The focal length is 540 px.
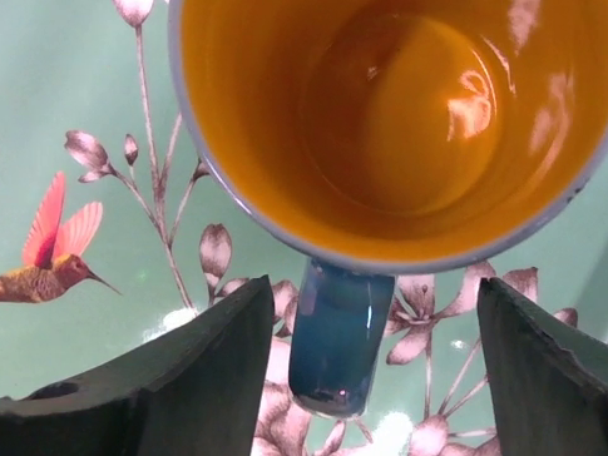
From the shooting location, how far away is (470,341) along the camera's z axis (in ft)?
0.680

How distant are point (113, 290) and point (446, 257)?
0.562 feet

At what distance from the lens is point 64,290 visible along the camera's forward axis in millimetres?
235

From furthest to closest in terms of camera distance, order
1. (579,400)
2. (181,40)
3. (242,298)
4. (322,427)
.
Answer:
1. (322,427)
2. (242,298)
3. (181,40)
4. (579,400)

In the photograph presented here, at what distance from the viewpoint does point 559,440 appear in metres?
0.079

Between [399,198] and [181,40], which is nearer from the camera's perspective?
[181,40]

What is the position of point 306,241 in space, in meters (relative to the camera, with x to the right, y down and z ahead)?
(0.001, 0.002, 0.099)

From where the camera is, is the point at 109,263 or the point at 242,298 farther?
the point at 109,263

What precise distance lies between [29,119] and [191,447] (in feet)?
0.611

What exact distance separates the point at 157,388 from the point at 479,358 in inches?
6.26

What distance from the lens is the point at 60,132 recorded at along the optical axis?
9.08 inches

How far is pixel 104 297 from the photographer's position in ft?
0.762

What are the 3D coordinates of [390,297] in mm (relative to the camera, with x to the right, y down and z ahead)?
(18, 14, 111)

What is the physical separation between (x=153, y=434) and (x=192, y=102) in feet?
0.185

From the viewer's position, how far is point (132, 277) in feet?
0.753

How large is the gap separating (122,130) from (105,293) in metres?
0.066

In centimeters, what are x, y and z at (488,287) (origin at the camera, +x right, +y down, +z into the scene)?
(4.7, 1.5, 13.4)

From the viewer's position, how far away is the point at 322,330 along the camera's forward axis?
0.112 meters

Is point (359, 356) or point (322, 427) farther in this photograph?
point (322, 427)

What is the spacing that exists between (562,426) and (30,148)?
22.3 cm

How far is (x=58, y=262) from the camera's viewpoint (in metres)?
0.235

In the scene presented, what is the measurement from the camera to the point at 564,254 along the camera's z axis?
0.652 ft

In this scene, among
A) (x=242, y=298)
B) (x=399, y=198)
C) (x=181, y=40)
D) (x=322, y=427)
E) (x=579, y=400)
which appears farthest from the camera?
(x=322, y=427)
